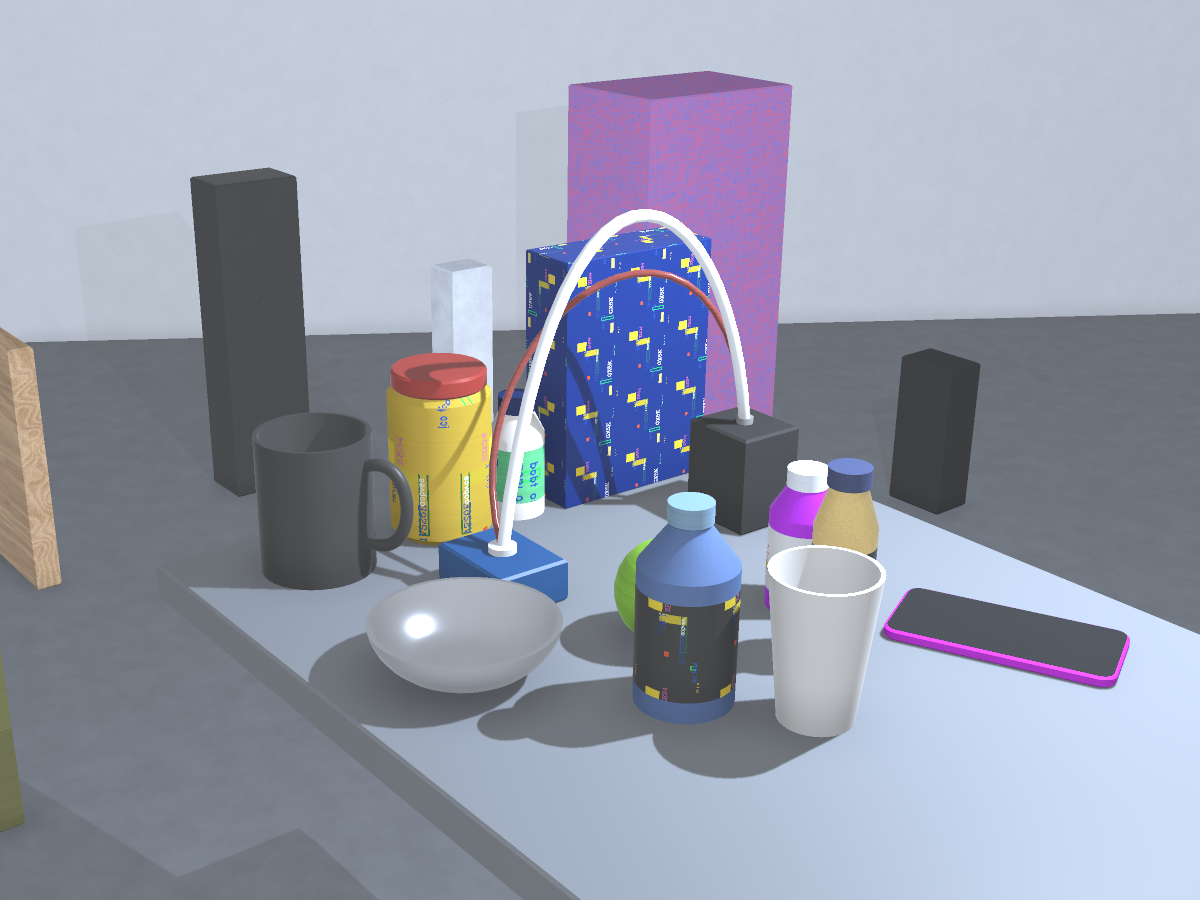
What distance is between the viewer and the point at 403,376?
117.3 cm

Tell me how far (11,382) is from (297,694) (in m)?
2.062

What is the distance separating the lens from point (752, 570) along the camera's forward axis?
1181mm

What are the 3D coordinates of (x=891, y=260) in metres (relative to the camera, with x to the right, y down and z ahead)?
(0.911, -0.592, 4.802)

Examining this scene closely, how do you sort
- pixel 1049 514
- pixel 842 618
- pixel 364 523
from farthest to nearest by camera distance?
pixel 1049 514
pixel 364 523
pixel 842 618

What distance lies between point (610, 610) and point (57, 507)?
2583mm

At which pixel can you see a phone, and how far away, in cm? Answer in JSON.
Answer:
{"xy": [1009, 637], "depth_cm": 106.9}

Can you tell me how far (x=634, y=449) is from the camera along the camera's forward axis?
51.71 inches

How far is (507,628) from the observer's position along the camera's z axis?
1063mm

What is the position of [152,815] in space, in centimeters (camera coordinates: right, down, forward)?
(-67.8, 55.4, 232.8)

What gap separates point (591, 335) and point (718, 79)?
2.627 m

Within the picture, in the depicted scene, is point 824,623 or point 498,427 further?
point 498,427

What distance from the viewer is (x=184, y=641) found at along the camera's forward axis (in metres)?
2.837

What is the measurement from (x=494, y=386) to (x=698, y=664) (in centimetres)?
329.1

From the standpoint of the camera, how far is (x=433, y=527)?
3.942 feet

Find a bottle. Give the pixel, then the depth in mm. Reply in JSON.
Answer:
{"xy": [686, 617], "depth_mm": 944}

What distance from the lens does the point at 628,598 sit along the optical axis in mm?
1041

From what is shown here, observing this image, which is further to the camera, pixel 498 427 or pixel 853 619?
pixel 498 427

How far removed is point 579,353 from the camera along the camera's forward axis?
4.078 ft
